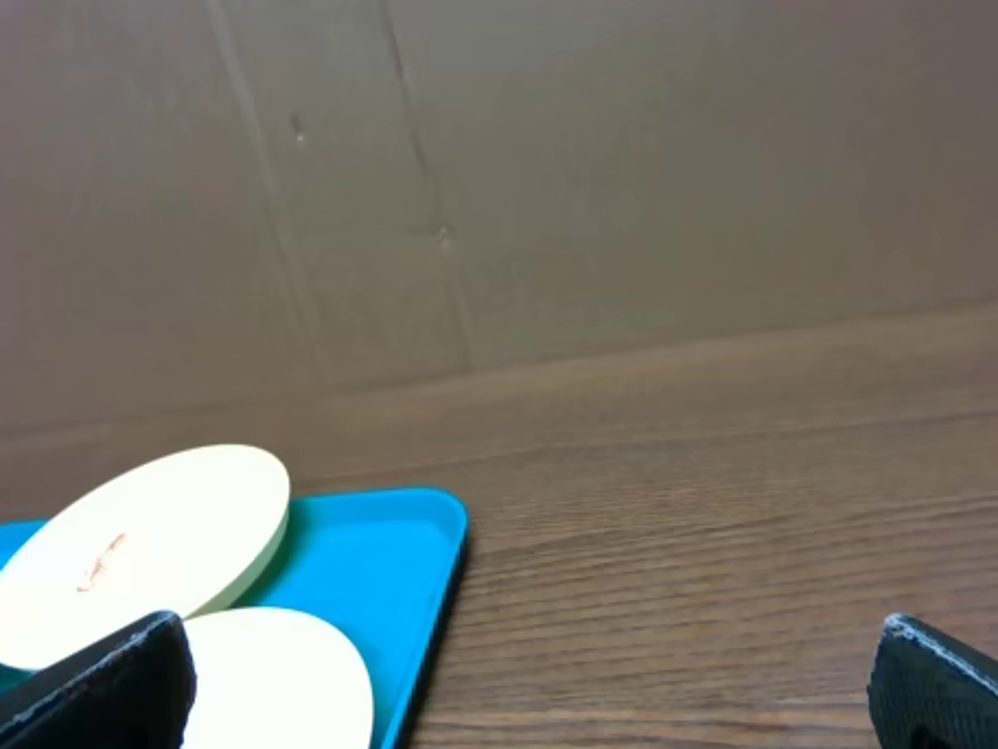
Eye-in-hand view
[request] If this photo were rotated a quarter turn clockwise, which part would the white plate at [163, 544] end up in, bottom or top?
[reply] Top
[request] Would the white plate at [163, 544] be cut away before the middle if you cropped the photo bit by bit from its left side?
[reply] Yes
